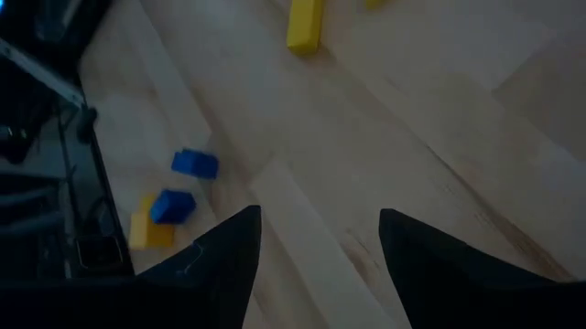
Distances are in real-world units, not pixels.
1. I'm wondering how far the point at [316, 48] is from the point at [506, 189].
176 mm
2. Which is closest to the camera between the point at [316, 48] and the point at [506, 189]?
The point at [506, 189]
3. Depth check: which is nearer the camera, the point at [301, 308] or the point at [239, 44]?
The point at [301, 308]
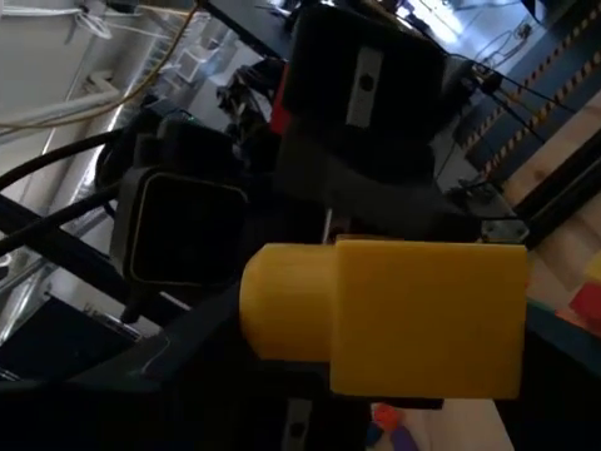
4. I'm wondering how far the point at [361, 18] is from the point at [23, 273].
4740 mm
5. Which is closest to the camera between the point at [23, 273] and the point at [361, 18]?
The point at [361, 18]
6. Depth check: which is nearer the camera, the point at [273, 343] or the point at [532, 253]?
The point at [273, 343]
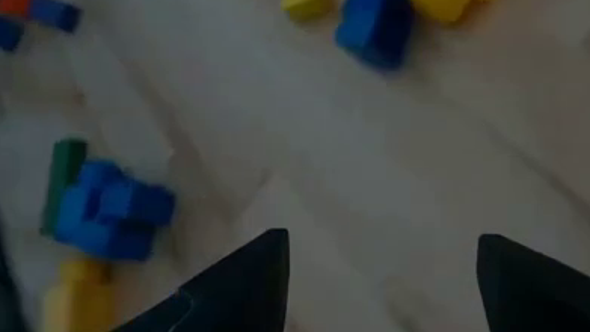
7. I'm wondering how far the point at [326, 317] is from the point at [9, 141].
400 mm
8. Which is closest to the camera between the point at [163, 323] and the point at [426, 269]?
The point at [163, 323]
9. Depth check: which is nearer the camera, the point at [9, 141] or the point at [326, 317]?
The point at [326, 317]
